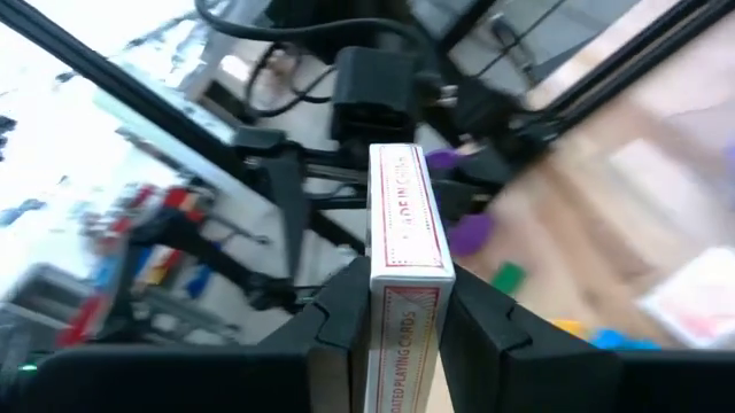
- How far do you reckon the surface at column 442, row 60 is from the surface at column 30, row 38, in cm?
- 58.8 centimeters
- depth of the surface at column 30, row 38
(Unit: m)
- 0.516 meters
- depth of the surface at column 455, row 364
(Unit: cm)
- 8.3 centimeters
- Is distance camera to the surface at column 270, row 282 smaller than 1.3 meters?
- yep
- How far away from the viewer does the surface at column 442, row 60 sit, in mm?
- 584 millimeters
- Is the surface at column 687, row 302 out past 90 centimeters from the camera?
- nope
